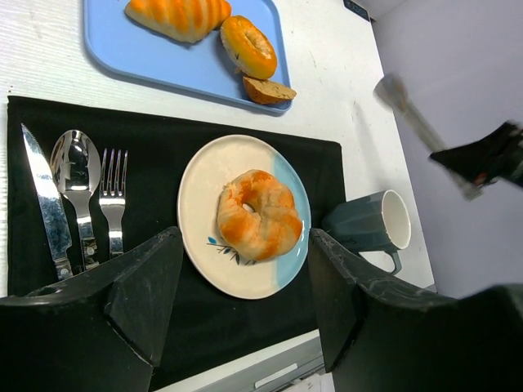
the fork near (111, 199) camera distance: 31.2 centimeters.
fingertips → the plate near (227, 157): 27.3 centimeters.
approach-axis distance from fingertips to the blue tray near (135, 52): 28.8 centimeters.
